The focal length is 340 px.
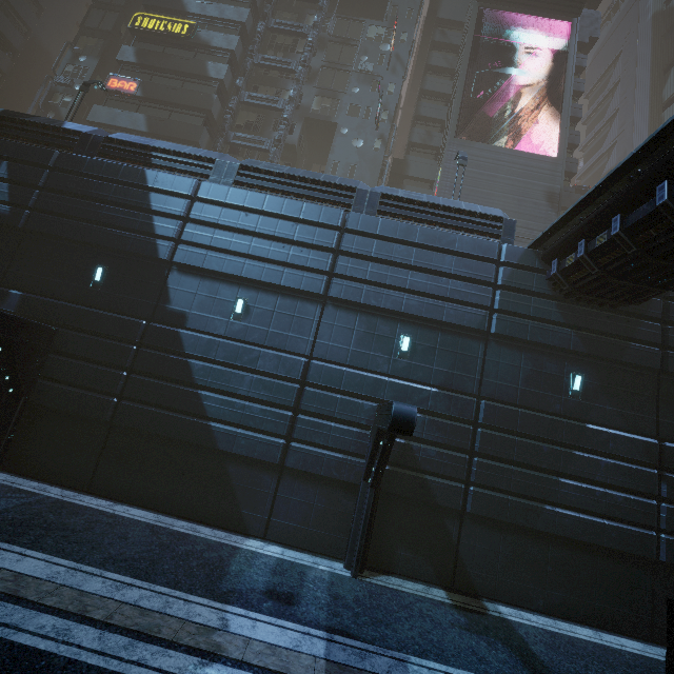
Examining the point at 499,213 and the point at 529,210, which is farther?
the point at 529,210

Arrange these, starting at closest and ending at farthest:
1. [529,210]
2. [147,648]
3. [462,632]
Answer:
[147,648] < [462,632] < [529,210]

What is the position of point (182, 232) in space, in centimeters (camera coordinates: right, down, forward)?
(-592, -402, 1294)

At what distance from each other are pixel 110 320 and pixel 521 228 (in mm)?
26594

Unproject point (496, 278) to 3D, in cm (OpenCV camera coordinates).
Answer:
(598, -219, 1263)

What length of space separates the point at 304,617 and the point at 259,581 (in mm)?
1545

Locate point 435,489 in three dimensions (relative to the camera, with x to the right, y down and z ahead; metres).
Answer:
(3.15, 4.87, 10.79)

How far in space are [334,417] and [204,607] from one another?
19.3ft

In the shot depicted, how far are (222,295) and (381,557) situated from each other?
10343mm

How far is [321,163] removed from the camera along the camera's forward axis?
33.4m

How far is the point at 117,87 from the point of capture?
86.1 feet

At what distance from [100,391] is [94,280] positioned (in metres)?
4.18

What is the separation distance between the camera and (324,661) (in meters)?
6.11

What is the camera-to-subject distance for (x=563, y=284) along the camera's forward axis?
11.6m

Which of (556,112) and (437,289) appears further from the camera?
(556,112)

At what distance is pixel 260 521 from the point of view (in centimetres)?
1079

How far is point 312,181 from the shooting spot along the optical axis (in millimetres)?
13969

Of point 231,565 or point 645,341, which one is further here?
point 645,341

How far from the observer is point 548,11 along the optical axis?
29656 mm

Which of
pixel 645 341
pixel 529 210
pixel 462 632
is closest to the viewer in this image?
pixel 462 632

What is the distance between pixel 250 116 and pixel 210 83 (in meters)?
3.72

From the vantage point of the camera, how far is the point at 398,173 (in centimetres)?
2967

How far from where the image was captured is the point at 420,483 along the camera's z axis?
10.8 m
